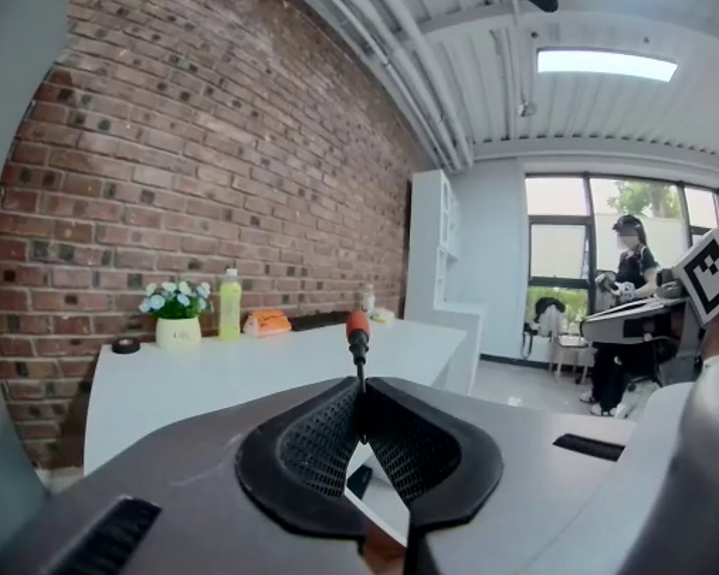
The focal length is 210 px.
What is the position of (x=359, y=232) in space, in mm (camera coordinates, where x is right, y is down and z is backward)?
(0, -324, -1242)

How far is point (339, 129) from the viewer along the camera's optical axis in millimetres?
986

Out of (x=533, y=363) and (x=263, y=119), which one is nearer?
(x=263, y=119)

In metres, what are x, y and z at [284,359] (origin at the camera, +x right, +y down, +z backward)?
(-0.195, 0.189, -0.532)

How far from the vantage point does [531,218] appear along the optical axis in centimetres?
234.7

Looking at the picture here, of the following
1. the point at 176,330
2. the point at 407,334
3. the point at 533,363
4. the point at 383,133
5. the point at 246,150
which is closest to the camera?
the point at 176,330

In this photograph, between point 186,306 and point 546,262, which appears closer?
point 186,306

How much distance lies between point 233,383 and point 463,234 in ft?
9.29

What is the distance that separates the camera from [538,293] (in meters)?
2.32

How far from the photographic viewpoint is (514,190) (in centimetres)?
220.7

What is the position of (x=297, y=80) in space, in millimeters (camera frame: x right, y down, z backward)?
(-287, -951, -711)

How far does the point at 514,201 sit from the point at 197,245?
10.124 feet

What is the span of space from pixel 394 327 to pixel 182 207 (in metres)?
0.94

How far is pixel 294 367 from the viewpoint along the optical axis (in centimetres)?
49.2

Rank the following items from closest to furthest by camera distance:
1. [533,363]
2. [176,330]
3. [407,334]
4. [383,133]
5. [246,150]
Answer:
[176,330] → [246,150] → [407,334] → [383,133] → [533,363]

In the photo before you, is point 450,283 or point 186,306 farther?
point 450,283

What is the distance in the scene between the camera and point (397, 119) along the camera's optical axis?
5.005ft

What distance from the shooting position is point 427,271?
5.374 ft

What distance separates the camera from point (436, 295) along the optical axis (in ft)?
5.39

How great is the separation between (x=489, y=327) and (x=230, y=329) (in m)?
2.73

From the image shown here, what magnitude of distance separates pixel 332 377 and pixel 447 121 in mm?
2520

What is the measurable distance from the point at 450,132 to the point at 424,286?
1.83 metres

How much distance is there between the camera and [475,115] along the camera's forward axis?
5.935ft
